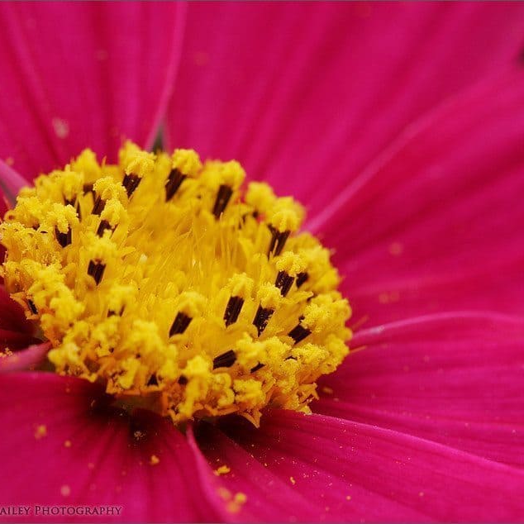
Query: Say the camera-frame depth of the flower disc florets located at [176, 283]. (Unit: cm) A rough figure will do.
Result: Approximately 5 cm.
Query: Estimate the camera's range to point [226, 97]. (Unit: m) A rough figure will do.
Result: It's about 0.07 m away.
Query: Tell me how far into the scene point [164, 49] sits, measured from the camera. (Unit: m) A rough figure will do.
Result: 0.06 m from the camera.
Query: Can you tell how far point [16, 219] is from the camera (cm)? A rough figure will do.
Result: Estimated at 5 cm.
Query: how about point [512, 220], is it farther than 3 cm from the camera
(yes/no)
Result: yes
